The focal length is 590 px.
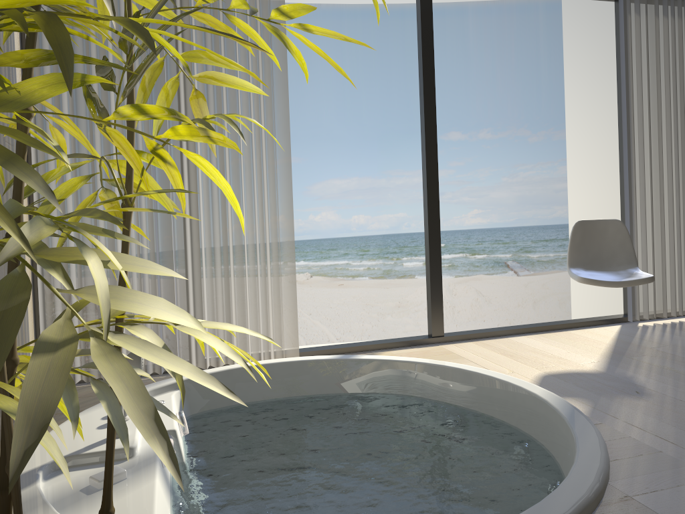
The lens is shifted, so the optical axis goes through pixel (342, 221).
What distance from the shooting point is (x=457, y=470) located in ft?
5.62

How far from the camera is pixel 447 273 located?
45.9 feet

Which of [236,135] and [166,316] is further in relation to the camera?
[236,135]

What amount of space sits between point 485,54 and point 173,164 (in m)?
14.3

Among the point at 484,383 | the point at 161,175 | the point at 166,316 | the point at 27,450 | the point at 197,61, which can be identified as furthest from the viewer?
the point at 161,175

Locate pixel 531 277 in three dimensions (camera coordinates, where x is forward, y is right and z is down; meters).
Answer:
(13.97, 4.46, 1.32)

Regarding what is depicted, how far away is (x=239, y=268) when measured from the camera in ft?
9.70

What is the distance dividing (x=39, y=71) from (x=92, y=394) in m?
1.46

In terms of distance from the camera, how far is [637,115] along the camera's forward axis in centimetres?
364

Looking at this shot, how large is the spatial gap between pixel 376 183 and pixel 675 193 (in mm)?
10254

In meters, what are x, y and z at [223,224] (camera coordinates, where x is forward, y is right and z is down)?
(2.95, -0.59, 0.02)

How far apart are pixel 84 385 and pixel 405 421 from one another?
161cm

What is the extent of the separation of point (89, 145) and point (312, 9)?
40 cm

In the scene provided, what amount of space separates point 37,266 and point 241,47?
141 centimetres

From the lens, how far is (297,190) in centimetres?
1358

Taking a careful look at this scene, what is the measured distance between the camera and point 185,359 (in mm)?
2880

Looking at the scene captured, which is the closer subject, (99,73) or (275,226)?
(99,73)

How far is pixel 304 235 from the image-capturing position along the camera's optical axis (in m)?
13.6

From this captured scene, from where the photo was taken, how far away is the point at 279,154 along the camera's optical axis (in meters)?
3.03

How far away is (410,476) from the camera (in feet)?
5.52

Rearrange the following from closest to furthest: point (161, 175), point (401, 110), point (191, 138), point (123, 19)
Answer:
point (123, 19), point (191, 138), point (161, 175), point (401, 110)

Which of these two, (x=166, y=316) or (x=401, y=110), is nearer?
(x=166, y=316)

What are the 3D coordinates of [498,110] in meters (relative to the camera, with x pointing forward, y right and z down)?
(13.92, 3.66, -2.62)
